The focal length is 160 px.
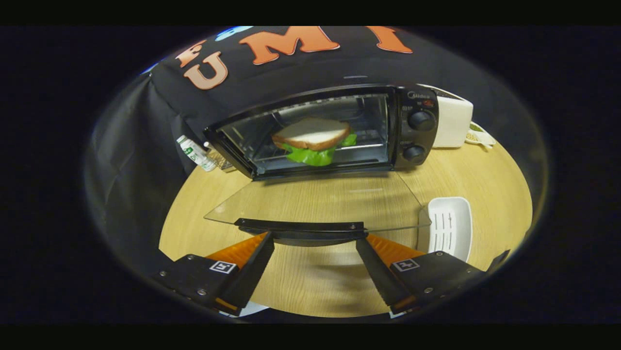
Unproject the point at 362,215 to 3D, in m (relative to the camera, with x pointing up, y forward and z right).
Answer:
(-0.060, 0.234, 0.074)

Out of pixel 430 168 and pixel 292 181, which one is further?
pixel 292 181

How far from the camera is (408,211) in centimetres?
21.2

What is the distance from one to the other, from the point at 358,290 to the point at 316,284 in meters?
0.061

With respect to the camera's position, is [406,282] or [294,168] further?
[294,168]

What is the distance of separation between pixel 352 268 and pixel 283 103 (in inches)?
10.59

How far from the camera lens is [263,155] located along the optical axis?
0.340 meters

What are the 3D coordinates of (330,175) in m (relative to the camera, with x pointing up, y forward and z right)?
(0.012, 0.302, 0.029)

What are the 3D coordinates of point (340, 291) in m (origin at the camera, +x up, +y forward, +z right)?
(-0.176, 0.168, 0.035)

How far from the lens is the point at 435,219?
167 millimetres

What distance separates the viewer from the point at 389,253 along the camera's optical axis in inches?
3.73

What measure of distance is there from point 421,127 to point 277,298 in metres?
0.353

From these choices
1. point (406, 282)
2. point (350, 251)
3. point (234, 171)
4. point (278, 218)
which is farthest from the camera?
point (234, 171)

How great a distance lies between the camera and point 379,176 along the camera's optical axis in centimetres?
26.9

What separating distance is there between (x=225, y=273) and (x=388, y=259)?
102 mm

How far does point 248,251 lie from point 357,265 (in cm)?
15.4

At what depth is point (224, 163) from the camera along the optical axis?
18.77 inches

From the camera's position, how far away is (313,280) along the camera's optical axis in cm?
18.9

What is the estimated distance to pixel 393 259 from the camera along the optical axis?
85 millimetres

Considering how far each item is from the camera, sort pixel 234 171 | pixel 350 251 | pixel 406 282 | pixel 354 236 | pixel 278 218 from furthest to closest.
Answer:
pixel 234 171 > pixel 278 218 > pixel 350 251 > pixel 354 236 > pixel 406 282

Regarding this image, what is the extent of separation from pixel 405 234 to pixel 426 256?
0.139 metres

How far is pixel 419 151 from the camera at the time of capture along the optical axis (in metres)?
0.195

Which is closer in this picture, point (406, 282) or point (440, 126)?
point (406, 282)
